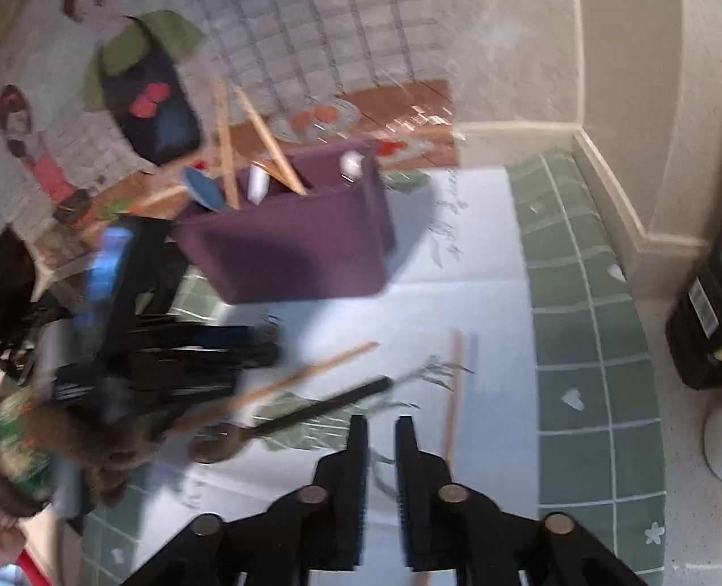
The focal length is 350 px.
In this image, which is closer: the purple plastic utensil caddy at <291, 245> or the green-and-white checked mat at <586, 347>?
The green-and-white checked mat.

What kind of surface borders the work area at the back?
A wall decorated with cartoon pictures.

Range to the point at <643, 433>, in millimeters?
148mm.

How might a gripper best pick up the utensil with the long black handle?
Grasp it around the handle's middle.

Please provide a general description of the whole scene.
A purple container holding several utensils stands on a white sheet with printed designs, which lies over a green and white checked covering. Long, thin utensils lie in front of the container, and a dark bottle stands at the right. Black gripper fingers extend into the foreground, while a blurred black device is visible at the left.

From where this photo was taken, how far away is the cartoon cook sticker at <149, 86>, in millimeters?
360mm.

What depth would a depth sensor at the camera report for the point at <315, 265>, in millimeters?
277mm.

